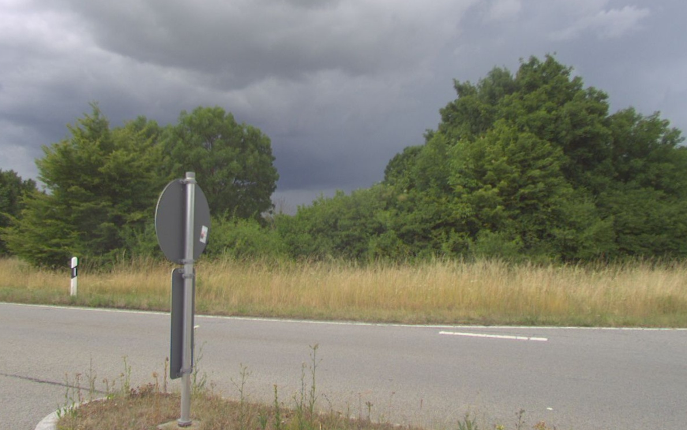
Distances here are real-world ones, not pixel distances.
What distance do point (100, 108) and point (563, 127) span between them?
19531 millimetres

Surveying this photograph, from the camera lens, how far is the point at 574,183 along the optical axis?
88.0 feet

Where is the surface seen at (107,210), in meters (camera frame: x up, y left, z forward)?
(0.16, 8.95, 20.92)

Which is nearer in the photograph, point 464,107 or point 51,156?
point 51,156

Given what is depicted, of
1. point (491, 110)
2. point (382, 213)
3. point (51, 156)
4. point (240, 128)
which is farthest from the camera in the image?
point (240, 128)

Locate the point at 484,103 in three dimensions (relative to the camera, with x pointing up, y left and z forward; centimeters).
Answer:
(534, -685, 2962)

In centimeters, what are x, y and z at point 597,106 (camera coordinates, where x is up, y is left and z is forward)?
(471, -1120, 2747)

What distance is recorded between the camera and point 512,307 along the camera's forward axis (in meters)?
13.0

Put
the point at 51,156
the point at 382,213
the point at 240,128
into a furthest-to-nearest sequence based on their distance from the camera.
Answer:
the point at 240,128 → the point at 382,213 → the point at 51,156

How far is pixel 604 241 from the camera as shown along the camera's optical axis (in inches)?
954

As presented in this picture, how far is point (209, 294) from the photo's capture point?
14.3 metres

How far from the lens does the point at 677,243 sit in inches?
996

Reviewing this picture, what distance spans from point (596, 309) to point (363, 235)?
12.0 meters

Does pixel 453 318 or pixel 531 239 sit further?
pixel 531 239

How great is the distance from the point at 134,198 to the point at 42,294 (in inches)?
367

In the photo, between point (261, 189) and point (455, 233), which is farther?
point (261, 189)

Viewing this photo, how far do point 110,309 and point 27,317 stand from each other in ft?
6.39

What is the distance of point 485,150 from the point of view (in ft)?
83.5

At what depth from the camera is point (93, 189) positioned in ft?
72.6

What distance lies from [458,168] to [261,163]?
958 centimetres

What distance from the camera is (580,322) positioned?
35.6ft

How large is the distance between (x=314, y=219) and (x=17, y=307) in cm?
1340

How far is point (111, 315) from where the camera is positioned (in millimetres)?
10701
